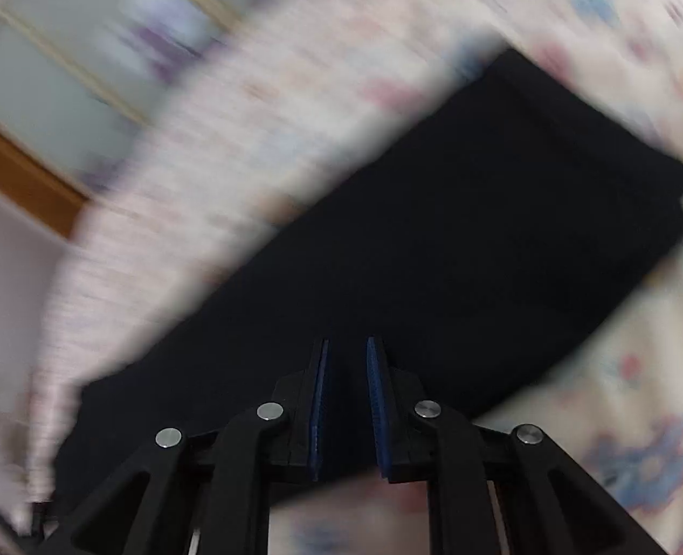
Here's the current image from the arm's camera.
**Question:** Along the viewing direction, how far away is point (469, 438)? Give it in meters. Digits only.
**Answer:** 0.064

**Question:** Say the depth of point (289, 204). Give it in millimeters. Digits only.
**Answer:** 215

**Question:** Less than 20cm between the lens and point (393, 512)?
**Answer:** Yes.

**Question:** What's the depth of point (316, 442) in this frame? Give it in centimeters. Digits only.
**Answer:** 7.0

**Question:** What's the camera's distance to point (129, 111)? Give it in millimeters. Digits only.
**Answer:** 1625

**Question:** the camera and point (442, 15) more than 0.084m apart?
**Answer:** Yes.

